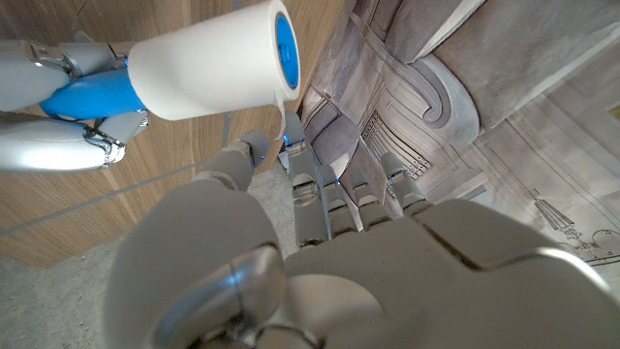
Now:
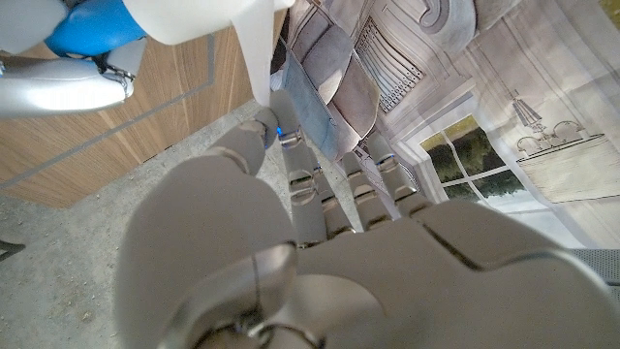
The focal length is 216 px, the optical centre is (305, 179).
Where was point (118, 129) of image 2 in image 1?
[122, 191]
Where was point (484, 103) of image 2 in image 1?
[501, 199]
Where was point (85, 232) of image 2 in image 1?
[54, 298]
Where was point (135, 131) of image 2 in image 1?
[138, 194]
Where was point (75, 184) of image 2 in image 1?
[62, 243]
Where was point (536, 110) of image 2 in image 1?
[564, 213]
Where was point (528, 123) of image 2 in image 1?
[558, 227]
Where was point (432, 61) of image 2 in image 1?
[439, 153]
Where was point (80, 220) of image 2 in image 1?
[54, 284]
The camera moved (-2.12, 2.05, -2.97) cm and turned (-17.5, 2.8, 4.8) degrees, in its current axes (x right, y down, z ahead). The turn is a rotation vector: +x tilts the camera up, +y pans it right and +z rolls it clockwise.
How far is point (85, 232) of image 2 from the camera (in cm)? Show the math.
In image 1: (54, 298)
Lens distortion: small, but non-square pixels can throw off triangulation
Depth by eye ≈ 59.9 cm
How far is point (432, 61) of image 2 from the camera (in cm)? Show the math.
In image 1: (439, 153)
Lens distortion: small, but non-square pixels can throw off triangulation
Depth by eye ≈ 46.8 cm
